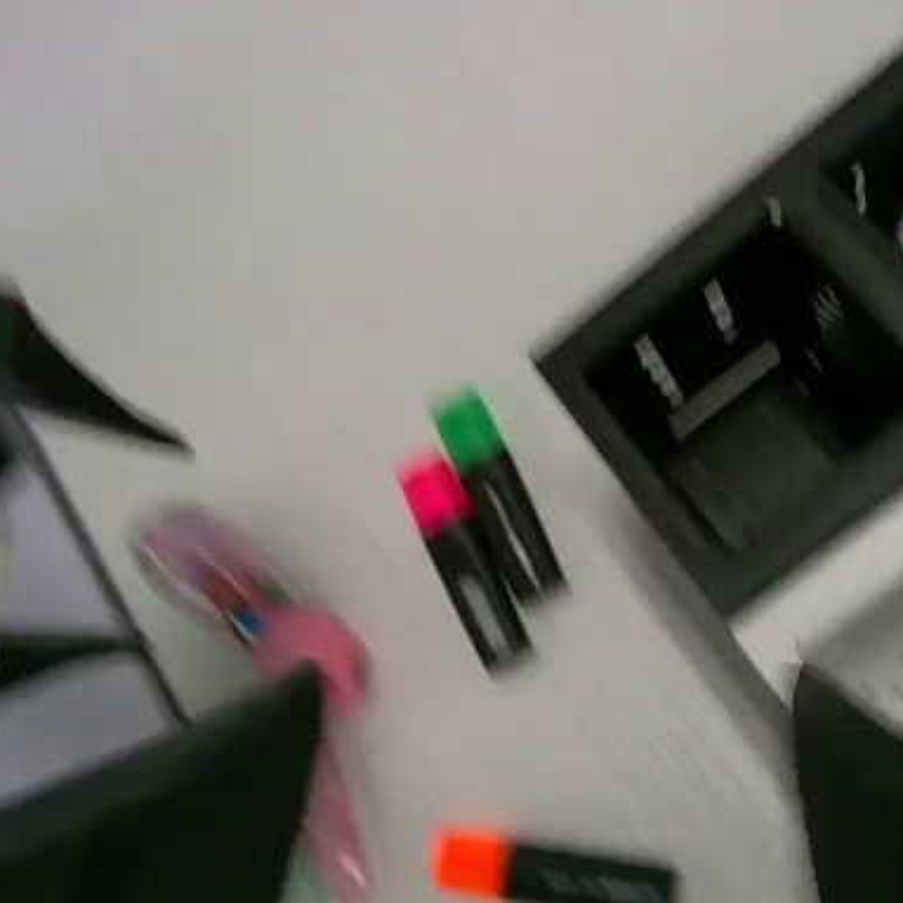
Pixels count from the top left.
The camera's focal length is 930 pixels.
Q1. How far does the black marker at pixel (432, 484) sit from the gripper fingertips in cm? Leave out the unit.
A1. 29.2

